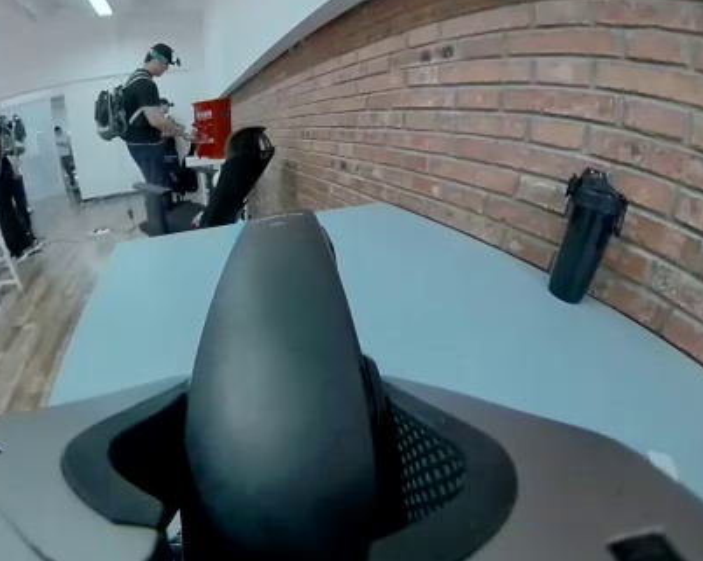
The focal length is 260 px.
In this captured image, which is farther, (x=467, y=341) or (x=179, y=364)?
(x=467, y=341)

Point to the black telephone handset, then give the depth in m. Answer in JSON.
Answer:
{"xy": [271, 443], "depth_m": 0.075}

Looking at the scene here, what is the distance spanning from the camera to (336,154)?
1.019m

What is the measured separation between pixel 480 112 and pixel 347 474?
26.75 inches

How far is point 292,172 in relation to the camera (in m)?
1.413

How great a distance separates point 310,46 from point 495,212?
3.548 feet

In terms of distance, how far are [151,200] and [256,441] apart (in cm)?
158.3

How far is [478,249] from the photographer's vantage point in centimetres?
58.4

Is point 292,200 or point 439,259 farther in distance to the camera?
point 292,200

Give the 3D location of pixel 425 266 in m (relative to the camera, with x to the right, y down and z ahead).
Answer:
(0.139, -0.024, 0.500)

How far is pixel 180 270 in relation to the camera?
40.8 cm

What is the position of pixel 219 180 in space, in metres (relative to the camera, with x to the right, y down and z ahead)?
(-0.605, -0.462, 1.065)

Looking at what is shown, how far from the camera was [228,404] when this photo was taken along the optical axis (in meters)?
0.079

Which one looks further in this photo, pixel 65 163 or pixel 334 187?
pixel 65 163

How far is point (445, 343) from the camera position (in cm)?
33.3

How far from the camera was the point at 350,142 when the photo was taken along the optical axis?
91.9 cm

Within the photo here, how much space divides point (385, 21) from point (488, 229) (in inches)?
26.71

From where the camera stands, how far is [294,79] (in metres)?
1.112
